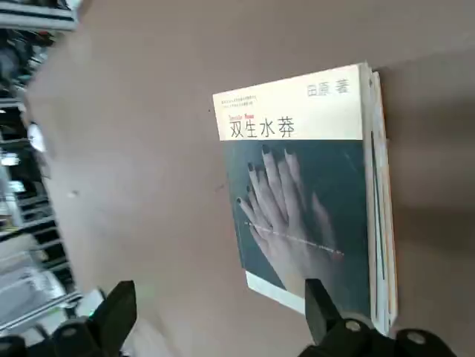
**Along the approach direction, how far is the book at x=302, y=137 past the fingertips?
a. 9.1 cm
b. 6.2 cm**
a.

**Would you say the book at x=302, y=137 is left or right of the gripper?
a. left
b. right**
b.

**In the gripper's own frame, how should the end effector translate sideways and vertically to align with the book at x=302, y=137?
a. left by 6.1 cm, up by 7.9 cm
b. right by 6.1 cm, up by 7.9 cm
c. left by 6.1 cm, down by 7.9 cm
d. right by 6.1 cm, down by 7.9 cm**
b.

